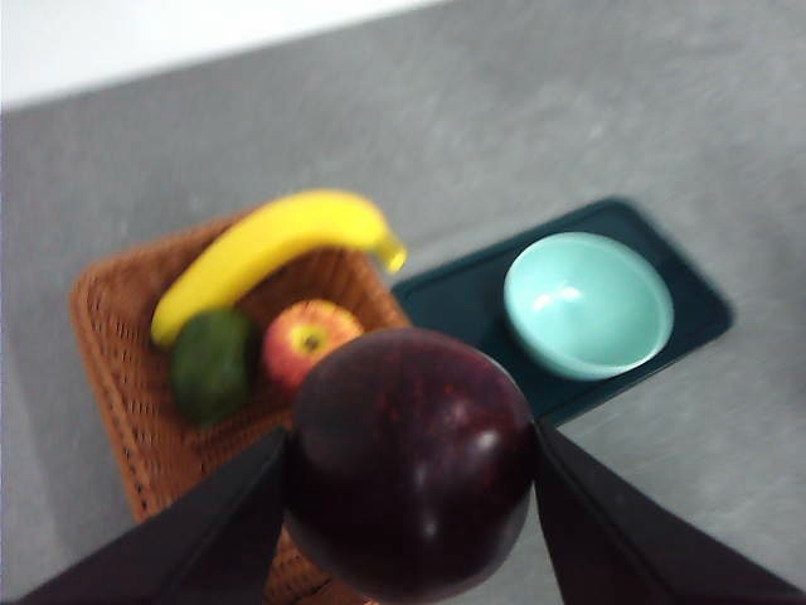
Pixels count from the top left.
### If I pad the canvas so the banana at (271, 247) ends up centred, which side needs the extra padding, left or right?
left

### Would it be wrong to say the gripper is to the right of the banana at (271, 247) in the wrist camera image?
no

### As the camera sees it, on which side, left or right, is the dark maroon plum at (411, 461) free to be touched without a sideways swipe also catching the green fruit at (213, 362)?
right

### Should the photographer's focus distance for the red-and-yellow apple at (309, 343) be set nearer or farther compared with that for the dark maroon plum at (411, 461)?
farther

### If you faced the camera, which of your ears, right or left, would be nearer to the wicker basket at (113, 378)?
right

